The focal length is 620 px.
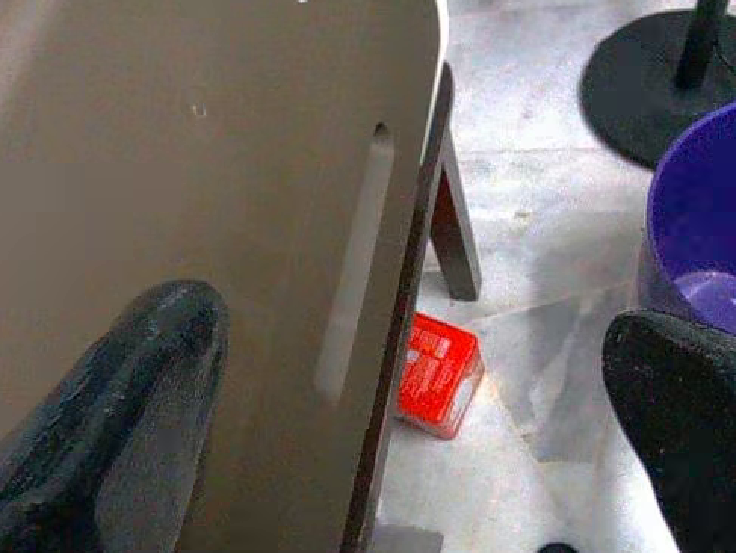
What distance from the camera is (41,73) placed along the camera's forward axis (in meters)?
0.15

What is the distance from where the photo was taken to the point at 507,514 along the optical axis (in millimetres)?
700

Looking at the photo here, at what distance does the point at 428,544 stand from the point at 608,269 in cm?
40.5

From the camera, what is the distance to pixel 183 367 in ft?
0.27

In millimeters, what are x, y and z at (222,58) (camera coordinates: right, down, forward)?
(-45, -67, 191)

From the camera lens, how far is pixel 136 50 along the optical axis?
0.17 m

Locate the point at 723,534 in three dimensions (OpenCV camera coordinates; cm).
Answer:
(4.2, 3.0, 7.1)

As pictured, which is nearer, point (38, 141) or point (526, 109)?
point (38, 141)

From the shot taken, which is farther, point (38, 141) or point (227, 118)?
point (227, 118)

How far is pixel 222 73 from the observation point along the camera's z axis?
7.48 inches

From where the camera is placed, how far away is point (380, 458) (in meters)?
0.36

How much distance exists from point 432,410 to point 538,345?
18.9 centimetres

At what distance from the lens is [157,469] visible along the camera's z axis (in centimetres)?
7.4

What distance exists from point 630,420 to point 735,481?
0.03 m

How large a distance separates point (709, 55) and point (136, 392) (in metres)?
0.92

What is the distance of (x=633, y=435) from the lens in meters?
0.09

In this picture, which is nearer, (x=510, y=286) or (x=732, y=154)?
(x=732, y=154)

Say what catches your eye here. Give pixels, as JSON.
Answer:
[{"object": "brown desk", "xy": [118, 148]}]
